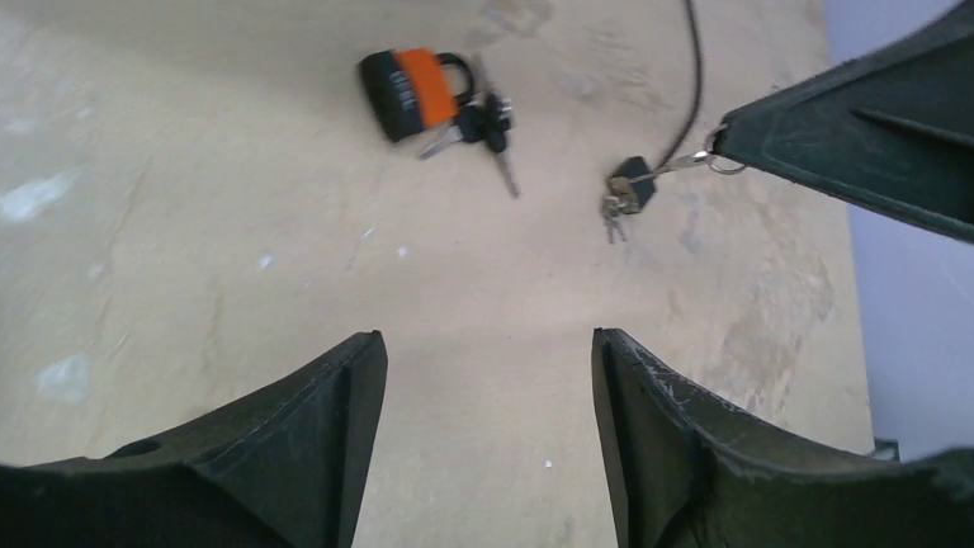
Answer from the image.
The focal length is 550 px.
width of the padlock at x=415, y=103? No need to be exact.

4 cm

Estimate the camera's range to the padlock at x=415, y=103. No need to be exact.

29 cm

